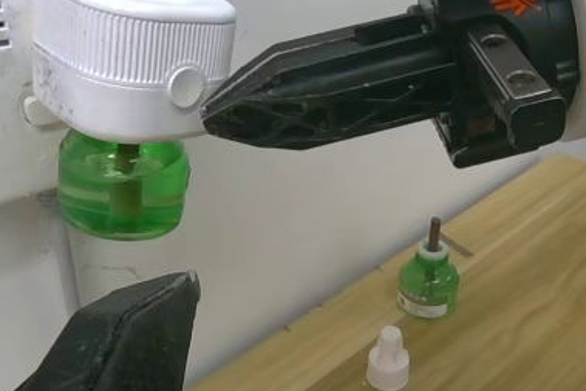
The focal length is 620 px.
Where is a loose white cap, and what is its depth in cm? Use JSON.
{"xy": [387, 359], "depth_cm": 42.0}
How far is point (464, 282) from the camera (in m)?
0.529
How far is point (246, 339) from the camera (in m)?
0.457
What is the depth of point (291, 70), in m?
0.175
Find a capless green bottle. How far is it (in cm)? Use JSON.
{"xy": [427, 280], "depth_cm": 46.7}
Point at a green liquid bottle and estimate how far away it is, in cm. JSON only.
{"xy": [122, 183], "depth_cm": 20.5}
